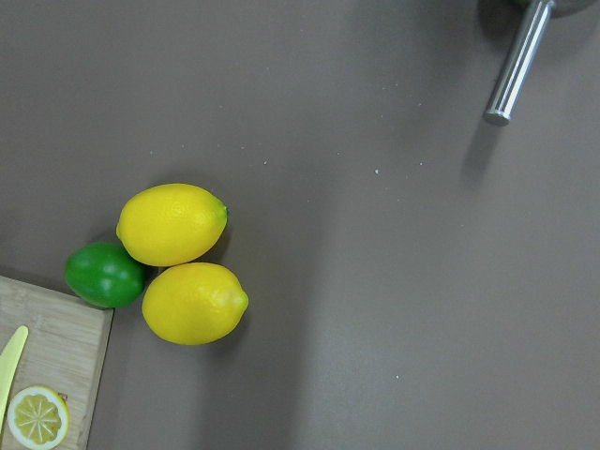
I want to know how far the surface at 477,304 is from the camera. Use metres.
Roughly 0.359 metres

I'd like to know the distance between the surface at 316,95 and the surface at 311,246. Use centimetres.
Roughly 13.1 centimetres

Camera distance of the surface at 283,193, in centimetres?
Roughly 38.1 centimetres

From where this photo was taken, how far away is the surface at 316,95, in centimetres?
Roughly 37.6 centimetres

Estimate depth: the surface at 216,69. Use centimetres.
Roughly 38.8 centimetres

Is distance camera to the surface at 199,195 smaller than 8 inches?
No

